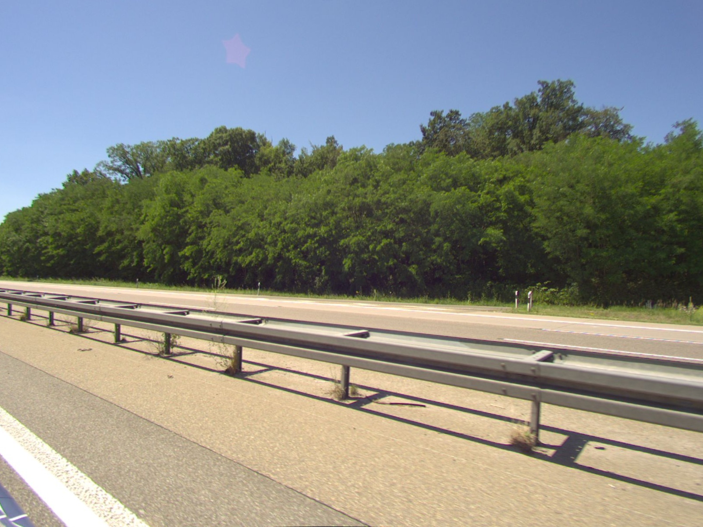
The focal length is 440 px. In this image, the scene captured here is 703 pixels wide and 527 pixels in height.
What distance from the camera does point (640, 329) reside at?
49.8ft

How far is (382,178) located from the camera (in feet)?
131

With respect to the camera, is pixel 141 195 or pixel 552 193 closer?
pixel 552 193

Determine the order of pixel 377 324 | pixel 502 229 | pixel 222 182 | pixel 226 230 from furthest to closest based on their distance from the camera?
pixel 222 182, pixel 226 230, pixel 502 229, pixel 377 324

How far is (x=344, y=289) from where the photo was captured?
43.1 metres

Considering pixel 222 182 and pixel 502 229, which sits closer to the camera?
pixel 502 229

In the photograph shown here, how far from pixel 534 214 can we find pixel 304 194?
2469 centimetres

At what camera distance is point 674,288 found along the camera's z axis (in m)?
35.3

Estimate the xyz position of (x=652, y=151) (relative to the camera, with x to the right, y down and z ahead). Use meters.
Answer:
(24.46, -8.86, 36.91)

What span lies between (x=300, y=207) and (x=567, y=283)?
23.4 metres

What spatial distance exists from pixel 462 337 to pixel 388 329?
2416 mm

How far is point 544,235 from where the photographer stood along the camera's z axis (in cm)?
3930

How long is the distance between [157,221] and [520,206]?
129 ft

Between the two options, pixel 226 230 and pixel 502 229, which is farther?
pixel 226 230

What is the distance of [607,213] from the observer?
3393 cm

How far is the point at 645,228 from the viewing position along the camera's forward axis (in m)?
34.5

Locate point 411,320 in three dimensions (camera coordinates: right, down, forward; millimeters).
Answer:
(2117, 1994, 15775)

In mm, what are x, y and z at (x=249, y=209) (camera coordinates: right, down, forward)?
(-10685, -5476, 45507)

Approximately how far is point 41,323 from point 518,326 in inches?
569

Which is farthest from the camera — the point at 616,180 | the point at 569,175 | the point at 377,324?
the point at 569,175

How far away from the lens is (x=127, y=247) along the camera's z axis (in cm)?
6033

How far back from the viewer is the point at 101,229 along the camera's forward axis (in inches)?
2600

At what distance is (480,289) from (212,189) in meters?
31.4
